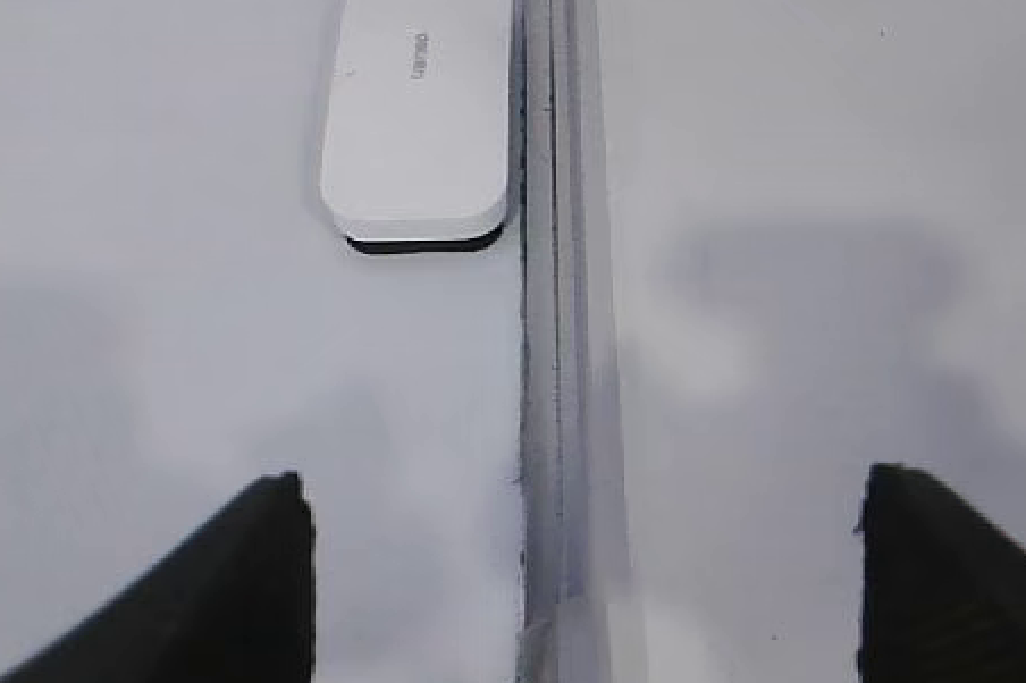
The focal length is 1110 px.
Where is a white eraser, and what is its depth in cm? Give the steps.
Pixel: (418, 121)
Endpoints: (329, 102), (510, 106)
Size in pixels = √((510 - 329)² + (106 - 102)²) = 181 px
Actual size ≈ 6.2 cm
Distance from the camera = focal length × actual size / size in pixels = 1110 × 6.2 / 181 = 38.0 cm
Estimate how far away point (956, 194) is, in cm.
39.8
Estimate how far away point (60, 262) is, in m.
0.38
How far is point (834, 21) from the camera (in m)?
0.45
